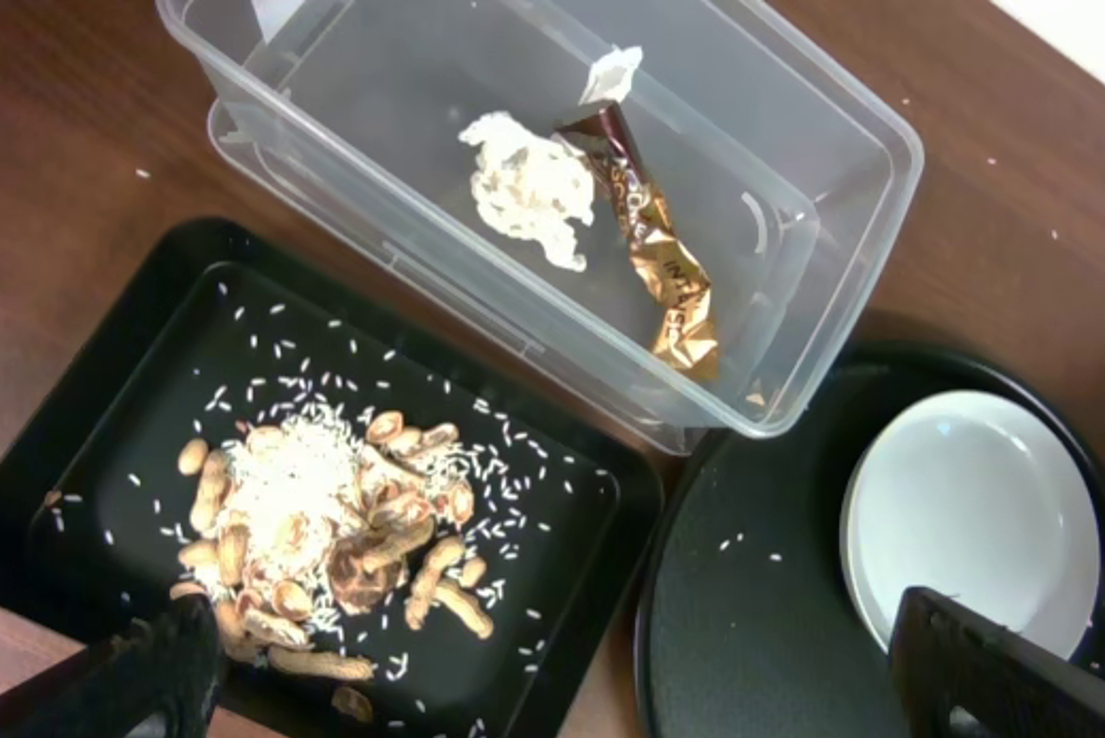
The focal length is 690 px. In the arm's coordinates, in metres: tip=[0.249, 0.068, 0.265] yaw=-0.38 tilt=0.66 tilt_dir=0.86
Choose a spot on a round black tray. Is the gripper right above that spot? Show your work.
Round black tray: at (761, 662)
Going straight down, the gripper lands at: (429, 531)
Offset right in the image ≈ 0.193 m
Offset up in the image ≈ -0.075 m
Image right, in the arm's axes = (cos(yaw), sin(yaw)) = (cos(-0.38), sin(-0.38)) = (0.929, -0.371)
Image up, in the arm's axes = (-sin(yaw), cos(yaw)) = (0.371, 0.929)
Move = offset right * image right + offset up * image up = 0.193 * (0.929, -0.371) + (-0.075) * (0.371, 0.929) = (0.151, -0.141) m
Goal = tip + move = (0.249, 0.068) + (0.151, -0.141) = (0.400, -0.073) m
Distance to move = sqrt(0.151^2 + (-0.141)^2) = 0.207 m
Lined up (within 0.02 m)? 0.207 >= 0.02, so no
